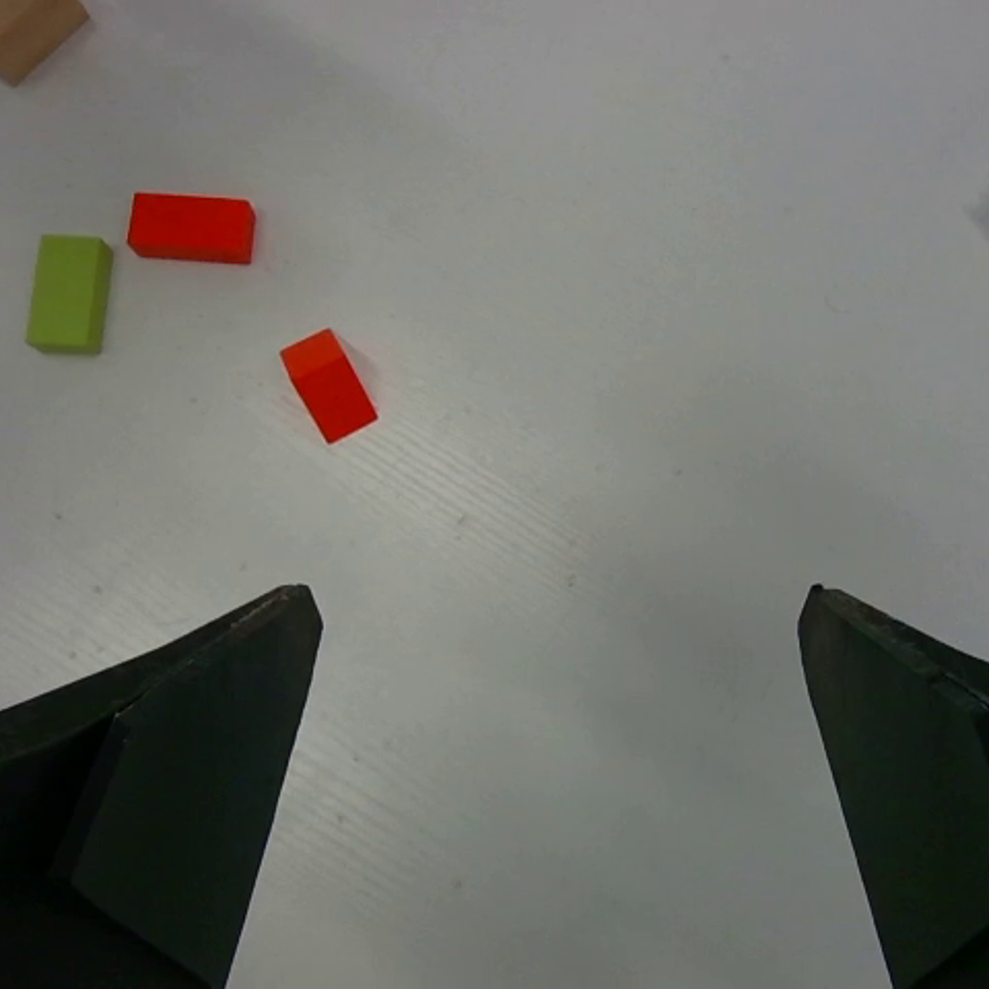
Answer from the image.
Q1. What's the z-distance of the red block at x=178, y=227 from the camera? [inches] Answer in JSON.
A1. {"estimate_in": 13.8}

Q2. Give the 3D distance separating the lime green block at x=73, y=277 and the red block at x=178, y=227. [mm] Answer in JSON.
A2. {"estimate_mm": 49}

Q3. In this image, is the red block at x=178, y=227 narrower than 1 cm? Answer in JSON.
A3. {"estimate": false}

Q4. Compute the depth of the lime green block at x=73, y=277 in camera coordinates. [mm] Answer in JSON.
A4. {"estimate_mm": 344}

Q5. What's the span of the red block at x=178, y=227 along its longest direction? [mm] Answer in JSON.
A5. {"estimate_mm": 52}

